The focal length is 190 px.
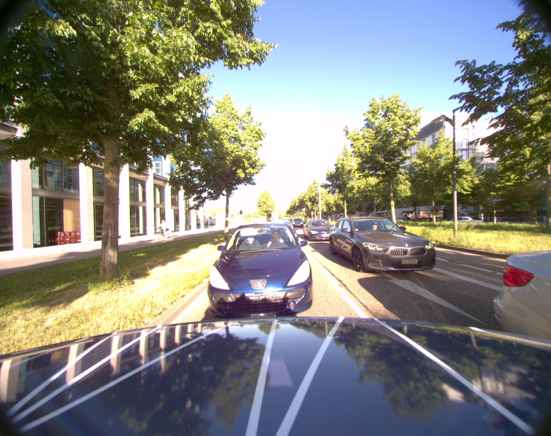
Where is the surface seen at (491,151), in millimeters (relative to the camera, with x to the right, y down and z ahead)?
(8437, -2700, 7602)

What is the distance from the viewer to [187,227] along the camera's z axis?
116ft

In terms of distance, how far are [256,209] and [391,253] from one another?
4900 centimetres

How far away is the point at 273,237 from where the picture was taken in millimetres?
4849

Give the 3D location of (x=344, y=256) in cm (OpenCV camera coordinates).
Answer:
(220, 117, 631)

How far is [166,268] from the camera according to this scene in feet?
22.3

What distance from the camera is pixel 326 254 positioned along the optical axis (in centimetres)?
886

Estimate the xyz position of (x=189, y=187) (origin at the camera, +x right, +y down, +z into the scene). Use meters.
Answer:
(-5.93, -2.26, 13.20)

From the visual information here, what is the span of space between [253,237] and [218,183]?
454 inches

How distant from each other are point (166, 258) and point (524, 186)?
37.6 metres

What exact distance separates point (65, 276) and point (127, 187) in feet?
51.6

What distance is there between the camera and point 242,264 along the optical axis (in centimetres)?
337

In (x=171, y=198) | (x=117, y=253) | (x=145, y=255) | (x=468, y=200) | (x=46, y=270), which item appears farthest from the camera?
(x=468, y=200)

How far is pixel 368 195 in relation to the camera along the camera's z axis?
41991 mm

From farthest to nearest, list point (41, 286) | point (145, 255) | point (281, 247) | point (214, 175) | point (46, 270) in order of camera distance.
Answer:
point (214, 175) > point (145, 255) > point (46, 270) > point (41, 286) > point (281, 247)

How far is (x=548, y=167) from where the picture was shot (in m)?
14.2

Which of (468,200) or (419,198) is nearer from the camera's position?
(468,200)

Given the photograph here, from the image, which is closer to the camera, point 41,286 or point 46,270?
point 41,286

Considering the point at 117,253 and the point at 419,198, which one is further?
the point at 419,198

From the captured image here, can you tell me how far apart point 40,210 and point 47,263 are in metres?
10.8

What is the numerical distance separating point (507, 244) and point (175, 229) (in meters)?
34.8

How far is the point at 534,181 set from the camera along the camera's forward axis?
22.1 meters

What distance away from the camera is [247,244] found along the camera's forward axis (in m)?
4.66
